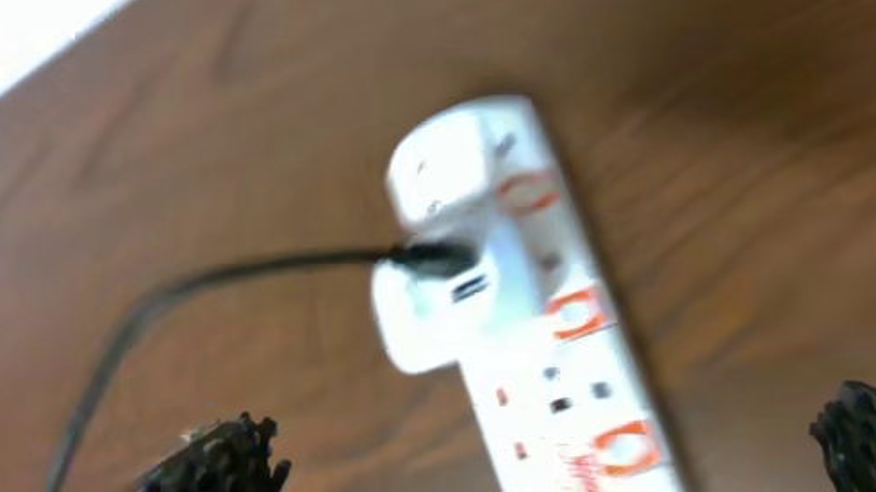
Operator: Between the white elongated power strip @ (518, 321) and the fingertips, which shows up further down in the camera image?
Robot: In the camera image, the fingertips appear further down.
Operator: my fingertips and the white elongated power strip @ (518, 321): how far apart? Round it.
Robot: Close to 5 inches.
